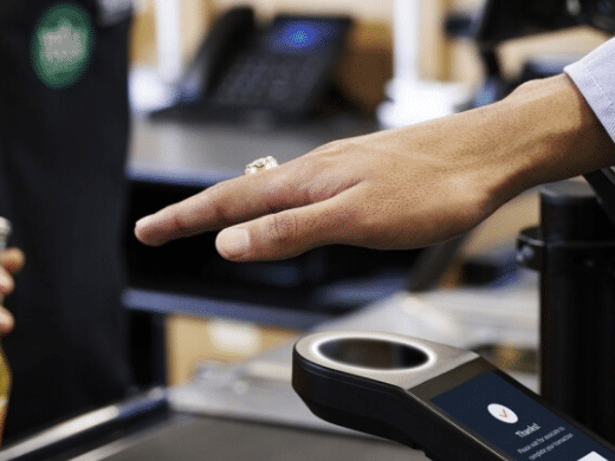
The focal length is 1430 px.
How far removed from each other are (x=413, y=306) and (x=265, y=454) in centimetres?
64

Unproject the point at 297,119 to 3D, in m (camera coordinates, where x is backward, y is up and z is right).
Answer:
(-3.67, 0.28, -0.03)

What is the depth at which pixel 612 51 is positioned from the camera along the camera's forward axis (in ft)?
2.57

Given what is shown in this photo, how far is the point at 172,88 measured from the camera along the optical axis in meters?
4.18

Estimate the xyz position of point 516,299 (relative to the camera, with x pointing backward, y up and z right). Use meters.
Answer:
(-2.02, -0.10, 0.30)

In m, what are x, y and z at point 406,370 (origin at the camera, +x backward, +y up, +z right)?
(-0.82, -0.08, 0.06)

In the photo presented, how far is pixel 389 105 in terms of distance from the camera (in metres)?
3.70

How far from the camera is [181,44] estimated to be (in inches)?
169

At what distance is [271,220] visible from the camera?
711 millimetres

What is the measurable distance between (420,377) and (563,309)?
213 mm

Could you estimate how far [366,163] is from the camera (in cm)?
73

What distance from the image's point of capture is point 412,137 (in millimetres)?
757

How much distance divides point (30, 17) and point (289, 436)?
62cm

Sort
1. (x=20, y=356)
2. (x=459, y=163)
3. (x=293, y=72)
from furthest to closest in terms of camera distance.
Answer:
1. (x=293, y=72)
2. (x=20, y=356)
3. (x=459, y=163)

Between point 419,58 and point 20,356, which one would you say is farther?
point 419,58

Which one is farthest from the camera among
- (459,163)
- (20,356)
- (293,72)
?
(293,72)

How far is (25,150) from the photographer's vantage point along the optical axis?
1740mm

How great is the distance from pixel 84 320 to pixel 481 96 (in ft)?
1.98

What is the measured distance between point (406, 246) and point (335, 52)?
10.2 ft

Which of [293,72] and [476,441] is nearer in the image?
[476,441]

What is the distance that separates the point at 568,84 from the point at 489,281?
4.60 feet

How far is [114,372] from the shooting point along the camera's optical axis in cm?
187

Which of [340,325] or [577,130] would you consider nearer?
[577,130]
